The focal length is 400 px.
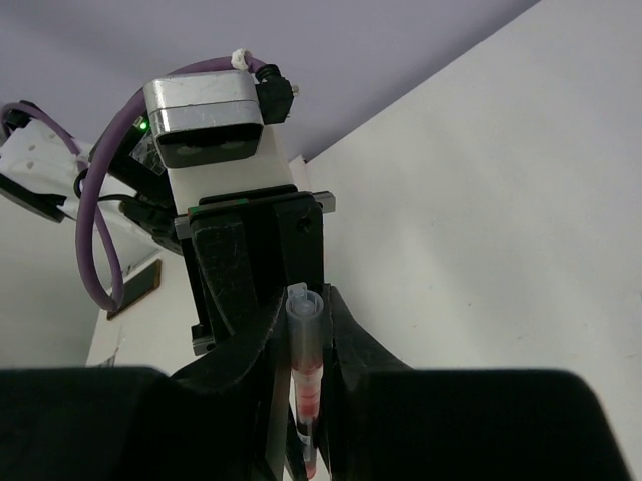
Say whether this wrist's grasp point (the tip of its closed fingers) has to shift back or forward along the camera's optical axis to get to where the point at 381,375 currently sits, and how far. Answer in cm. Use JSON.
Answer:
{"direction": "back", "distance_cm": 11.5}

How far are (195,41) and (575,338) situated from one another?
1.909 ft

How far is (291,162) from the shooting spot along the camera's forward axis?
0.728 m

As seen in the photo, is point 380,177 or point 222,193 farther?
point 380,177

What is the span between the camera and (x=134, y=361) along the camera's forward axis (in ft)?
2.356

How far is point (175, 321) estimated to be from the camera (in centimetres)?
70.2

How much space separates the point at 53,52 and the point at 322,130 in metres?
0.404

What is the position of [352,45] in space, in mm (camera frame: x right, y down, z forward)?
(45, -298, 593)

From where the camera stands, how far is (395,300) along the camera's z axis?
1.499ft

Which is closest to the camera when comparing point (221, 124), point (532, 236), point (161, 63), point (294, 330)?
point (294, 330)

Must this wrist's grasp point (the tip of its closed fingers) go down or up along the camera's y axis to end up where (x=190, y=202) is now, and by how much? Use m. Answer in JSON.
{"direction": "up", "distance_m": 0.038}

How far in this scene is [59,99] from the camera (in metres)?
0.575

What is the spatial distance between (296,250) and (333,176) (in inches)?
18.29

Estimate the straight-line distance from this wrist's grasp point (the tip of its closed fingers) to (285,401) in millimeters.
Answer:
50

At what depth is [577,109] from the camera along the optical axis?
43.9 cm

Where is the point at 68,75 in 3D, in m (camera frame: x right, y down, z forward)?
(-0.358, -0.236, 0.552)

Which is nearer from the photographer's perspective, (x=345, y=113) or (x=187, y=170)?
(x=187, y=170)

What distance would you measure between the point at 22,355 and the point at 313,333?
1.259 metres

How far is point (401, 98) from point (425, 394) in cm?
65.7

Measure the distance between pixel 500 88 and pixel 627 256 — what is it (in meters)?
0.282

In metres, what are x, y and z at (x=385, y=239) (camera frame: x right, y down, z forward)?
(0.080, -0.004, 0.509)

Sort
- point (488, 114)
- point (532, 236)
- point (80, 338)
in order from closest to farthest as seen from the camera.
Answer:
point (532, 236), point (488, 114), point (80, 338)

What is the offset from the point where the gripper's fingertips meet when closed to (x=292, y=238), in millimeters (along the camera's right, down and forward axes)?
(-9, -21, 33)

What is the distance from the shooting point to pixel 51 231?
77.6 centimetres

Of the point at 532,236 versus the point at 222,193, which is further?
the point at 532,236

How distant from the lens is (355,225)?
1.815 ft

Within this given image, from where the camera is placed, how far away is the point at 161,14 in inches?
20.54
